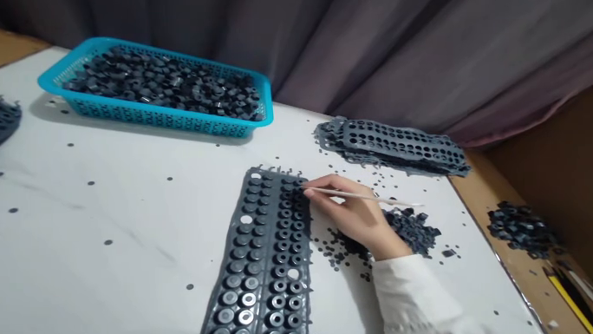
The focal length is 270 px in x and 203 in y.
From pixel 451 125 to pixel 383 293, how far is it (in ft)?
1.72

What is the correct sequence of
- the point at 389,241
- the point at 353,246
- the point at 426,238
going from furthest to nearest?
1. the point at 426,238
2. the point at 353,246
3. the point at 389,241

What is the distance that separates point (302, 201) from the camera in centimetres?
36.9

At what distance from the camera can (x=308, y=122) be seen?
538mm

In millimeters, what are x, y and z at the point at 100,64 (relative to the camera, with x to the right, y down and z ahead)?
(-275, -192, 374)

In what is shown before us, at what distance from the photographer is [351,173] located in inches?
18.22

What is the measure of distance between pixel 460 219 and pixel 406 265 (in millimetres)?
268

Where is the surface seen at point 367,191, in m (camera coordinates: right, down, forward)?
(0.083, 0.037, 0.314)

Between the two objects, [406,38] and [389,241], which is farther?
[406,38]

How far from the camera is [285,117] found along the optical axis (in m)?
0.53

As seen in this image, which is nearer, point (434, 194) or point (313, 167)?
point (313, 167)

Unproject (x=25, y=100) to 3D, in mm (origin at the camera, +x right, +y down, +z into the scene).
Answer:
(-344, -114, 339)

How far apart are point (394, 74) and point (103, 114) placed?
1.575ft

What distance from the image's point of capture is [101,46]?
0.40 metres

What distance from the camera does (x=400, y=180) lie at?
0.50m

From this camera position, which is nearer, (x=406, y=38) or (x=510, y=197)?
(x=406, y=38)

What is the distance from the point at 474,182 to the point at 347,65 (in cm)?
41.7

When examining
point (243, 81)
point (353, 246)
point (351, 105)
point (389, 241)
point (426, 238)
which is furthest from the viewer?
point (351, 105)

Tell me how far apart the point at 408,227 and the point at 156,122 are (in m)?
0.41

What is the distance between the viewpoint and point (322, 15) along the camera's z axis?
14.99 inches

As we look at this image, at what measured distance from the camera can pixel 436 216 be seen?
1.501ft

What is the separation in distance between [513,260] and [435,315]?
0.29 meters

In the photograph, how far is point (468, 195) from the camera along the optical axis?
0.54m
